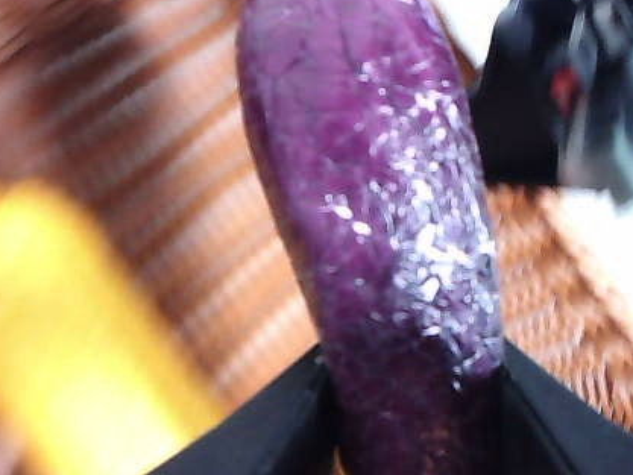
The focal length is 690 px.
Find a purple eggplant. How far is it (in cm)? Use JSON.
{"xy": [357, 113], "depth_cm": 9.6}
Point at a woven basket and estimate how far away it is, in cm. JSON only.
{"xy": [70, 61], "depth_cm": 23.4}
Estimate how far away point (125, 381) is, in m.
0.23
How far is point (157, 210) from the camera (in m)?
0.24
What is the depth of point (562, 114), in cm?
20.3
